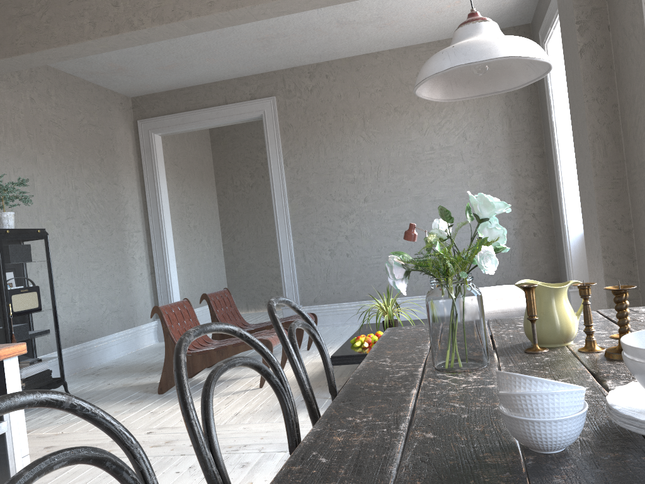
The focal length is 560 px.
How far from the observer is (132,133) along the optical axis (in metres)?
7.44

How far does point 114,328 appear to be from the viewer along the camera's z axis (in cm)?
660

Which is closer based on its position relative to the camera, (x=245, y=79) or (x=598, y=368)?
(x=598, y=368)

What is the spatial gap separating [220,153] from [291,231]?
133 inches

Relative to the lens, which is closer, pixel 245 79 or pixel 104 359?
pixel 104 359

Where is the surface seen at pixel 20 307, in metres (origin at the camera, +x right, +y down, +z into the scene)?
(-2.62, 0.53, 4.48)

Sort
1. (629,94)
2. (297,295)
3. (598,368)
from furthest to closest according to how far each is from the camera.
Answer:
(297,295)
(629,94)
(598,368)

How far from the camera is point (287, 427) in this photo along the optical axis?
1.30 metres

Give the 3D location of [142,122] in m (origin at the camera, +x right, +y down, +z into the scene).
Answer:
(-2.73, -1.59, 7.44)

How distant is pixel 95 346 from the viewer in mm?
6191

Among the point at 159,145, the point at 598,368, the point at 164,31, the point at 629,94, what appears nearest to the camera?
the point at 598,368

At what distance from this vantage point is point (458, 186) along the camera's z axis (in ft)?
21.8

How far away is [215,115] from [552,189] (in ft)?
14.0

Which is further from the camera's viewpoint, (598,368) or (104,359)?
(104,359)

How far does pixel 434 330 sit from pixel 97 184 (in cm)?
625

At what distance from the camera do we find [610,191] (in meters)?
3.48

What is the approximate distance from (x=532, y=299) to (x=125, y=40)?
13.0 ft

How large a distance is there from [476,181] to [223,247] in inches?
195

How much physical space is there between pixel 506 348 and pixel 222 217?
875 cm

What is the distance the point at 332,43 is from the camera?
6331mm

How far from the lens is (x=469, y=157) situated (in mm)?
6612

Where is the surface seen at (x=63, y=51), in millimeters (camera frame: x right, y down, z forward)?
(-2197, -1481, 4337)

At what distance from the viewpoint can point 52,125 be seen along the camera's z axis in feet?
19.6
